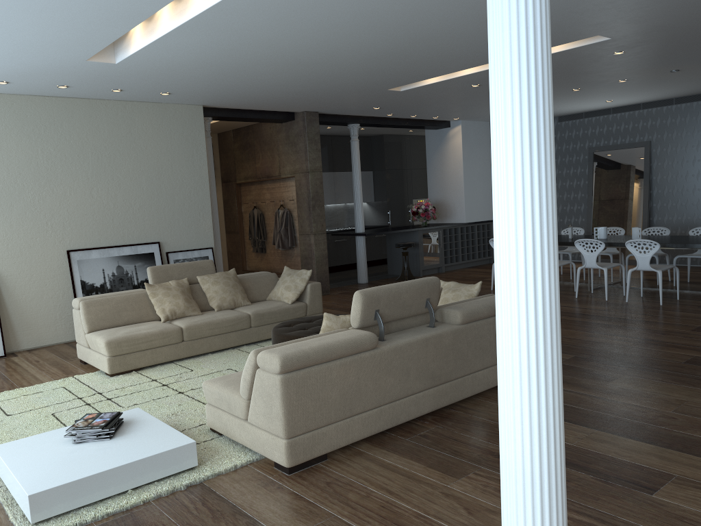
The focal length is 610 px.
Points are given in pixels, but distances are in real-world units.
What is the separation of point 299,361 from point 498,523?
4.37 ft

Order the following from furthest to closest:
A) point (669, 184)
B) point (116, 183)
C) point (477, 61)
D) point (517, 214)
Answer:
point (669, 184)
point (116, 183)
point (477, 61)
point (517, 214)

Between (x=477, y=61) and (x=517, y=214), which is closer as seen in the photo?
(x=517, y=214)

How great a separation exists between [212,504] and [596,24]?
512cm

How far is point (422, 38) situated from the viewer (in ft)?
18.5

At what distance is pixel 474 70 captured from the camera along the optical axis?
24.4 feet

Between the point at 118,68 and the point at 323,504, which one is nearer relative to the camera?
the point at 323,504

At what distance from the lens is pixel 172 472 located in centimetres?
349

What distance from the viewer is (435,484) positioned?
3249 mm

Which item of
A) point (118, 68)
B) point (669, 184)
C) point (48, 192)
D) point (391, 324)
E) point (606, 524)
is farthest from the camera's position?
point (669, 184)

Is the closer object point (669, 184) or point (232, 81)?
point (232, 81)

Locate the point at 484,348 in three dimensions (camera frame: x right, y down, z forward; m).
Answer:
(1.00, 0.64, 4.55)

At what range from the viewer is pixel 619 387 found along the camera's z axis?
4.61m

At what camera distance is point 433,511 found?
117 inches

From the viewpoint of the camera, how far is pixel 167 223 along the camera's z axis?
829 centimetres

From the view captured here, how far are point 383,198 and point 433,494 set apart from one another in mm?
11312

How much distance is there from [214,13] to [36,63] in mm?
2249

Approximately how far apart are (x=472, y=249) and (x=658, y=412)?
8850 millimetres

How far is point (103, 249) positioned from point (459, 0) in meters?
5.38

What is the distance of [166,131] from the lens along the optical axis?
824 cm

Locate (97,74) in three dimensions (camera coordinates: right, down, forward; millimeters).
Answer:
(-2642, -1963, 6342)

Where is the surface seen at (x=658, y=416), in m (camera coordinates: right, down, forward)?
(2.03, 1.01, 4.00)

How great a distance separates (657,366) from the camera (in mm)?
5080
